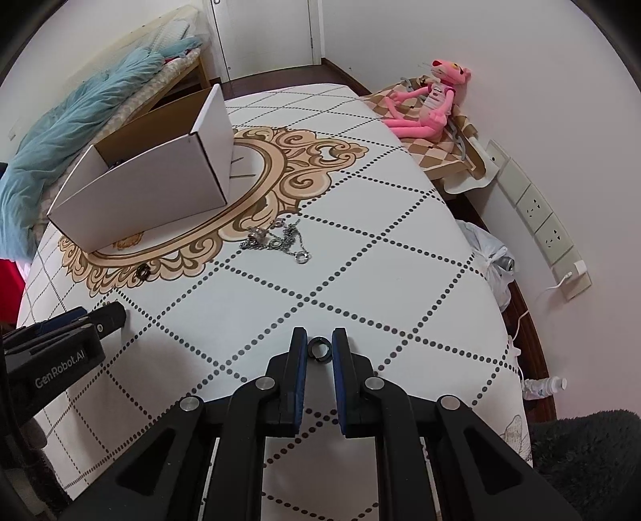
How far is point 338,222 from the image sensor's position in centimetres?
17.1

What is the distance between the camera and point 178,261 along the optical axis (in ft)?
0.537

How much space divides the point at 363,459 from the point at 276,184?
20.2 cm

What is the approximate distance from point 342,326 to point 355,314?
0.033 ft

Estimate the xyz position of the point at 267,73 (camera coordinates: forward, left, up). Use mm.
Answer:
(1683, 470, 1821)

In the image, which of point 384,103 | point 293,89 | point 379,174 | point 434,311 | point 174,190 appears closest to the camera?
point 434,311

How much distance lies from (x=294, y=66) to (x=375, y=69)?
1.278 m

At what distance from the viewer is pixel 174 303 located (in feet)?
0.483

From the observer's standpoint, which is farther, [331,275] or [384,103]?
[384,103]

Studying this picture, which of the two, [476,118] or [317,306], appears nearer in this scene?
[317,306]

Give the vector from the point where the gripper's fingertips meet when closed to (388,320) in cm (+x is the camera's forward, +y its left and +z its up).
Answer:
(0.6, -3.8, 0.9)

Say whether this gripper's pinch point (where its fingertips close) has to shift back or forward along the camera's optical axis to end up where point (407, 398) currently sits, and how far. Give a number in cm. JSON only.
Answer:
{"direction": "back", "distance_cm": 6.6}

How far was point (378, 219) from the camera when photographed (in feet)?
0.560

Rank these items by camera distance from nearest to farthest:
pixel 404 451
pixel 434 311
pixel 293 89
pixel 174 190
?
pixel 404 451 → pixel 434 311 → pixel 174 190 → pixel 293 89

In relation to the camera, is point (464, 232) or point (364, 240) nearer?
point (364, 240)

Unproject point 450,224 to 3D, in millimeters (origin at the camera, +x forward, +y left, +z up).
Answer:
(166, -100, 36)

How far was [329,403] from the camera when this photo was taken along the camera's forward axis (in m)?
0.115

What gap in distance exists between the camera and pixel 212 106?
0.507 ft

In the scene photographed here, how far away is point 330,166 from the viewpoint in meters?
0.203

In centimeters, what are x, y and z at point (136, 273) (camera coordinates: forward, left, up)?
(15.8, 14.6, -0.1)

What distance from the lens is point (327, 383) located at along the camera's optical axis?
12.0 cm

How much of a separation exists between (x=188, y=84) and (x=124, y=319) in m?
2.551

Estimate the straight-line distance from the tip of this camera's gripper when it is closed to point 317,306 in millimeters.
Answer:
21

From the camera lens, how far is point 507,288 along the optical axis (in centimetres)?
47.8

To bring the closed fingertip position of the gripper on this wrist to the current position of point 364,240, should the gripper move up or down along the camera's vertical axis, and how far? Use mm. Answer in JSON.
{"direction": "up", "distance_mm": 58}

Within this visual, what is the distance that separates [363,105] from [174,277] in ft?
0.981

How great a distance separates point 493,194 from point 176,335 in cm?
75.0
